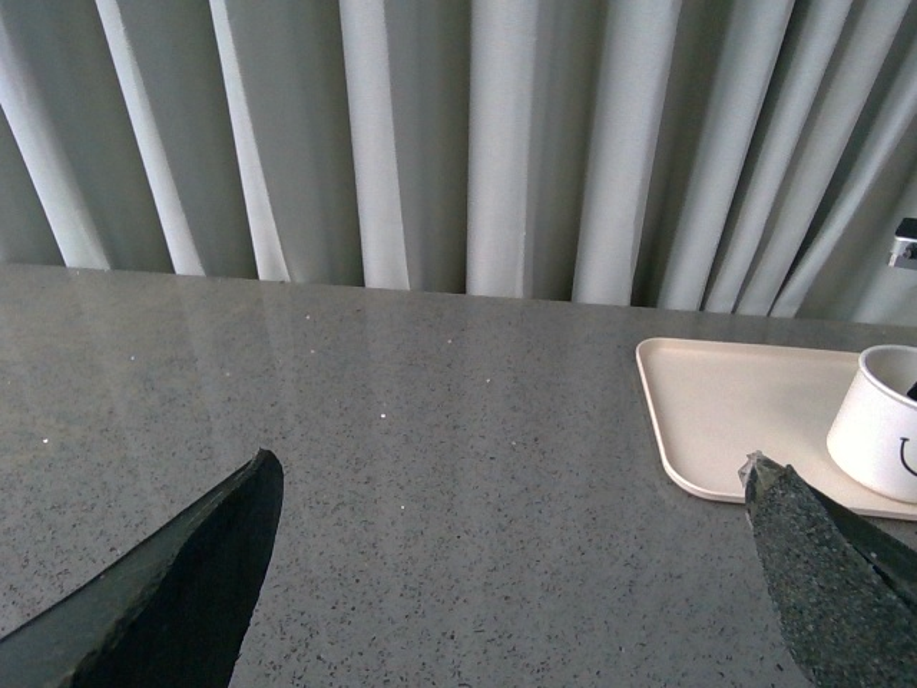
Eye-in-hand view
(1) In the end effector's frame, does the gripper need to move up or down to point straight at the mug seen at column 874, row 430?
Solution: down
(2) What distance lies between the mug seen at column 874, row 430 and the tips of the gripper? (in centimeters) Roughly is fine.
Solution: 44
